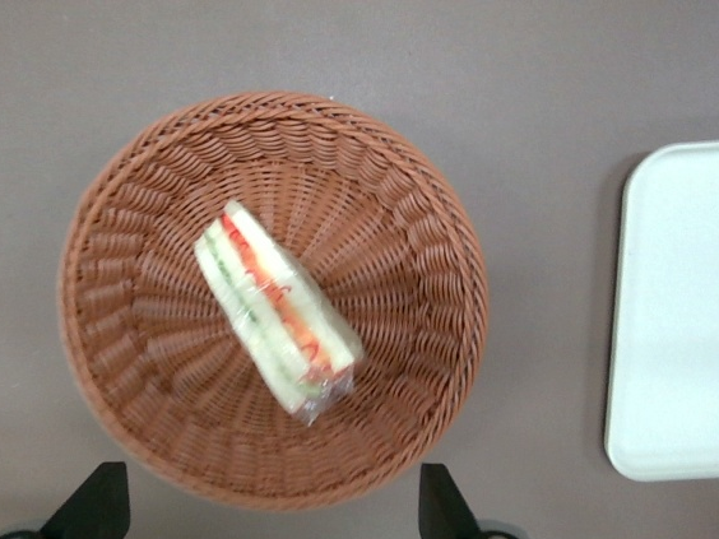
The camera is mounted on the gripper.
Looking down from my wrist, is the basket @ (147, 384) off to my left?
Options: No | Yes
Yes
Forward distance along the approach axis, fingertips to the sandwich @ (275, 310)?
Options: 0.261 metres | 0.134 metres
0.134 metres
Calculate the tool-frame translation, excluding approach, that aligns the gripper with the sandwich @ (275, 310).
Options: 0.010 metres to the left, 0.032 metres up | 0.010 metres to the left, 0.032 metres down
0.010 metres to the left, 0.032 metres up
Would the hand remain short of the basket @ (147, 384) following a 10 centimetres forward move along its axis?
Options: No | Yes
Yes
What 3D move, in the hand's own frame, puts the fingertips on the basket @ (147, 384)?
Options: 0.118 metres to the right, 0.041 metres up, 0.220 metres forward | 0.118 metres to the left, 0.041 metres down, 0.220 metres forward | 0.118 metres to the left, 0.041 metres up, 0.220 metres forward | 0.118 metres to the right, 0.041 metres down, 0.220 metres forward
0.118 metres to the left, 0.041 metres down, 0.220 metres forward
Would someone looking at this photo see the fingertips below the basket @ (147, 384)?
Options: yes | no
yes
